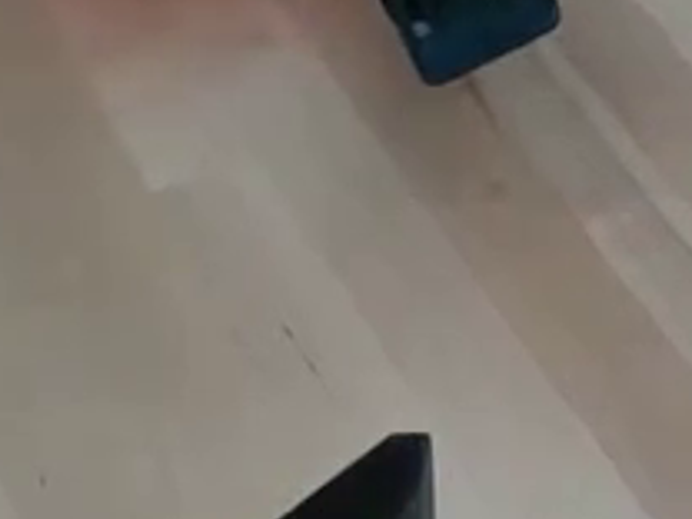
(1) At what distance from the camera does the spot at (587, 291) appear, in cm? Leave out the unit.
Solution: 42.0
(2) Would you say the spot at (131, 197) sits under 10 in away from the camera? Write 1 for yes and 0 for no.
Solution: 0
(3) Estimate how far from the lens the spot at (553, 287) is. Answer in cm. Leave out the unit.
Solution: 42.2
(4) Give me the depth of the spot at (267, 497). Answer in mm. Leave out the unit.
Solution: 389
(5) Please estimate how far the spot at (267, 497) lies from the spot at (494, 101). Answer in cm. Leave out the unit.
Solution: 19.9
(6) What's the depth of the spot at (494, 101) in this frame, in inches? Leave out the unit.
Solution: 18.7
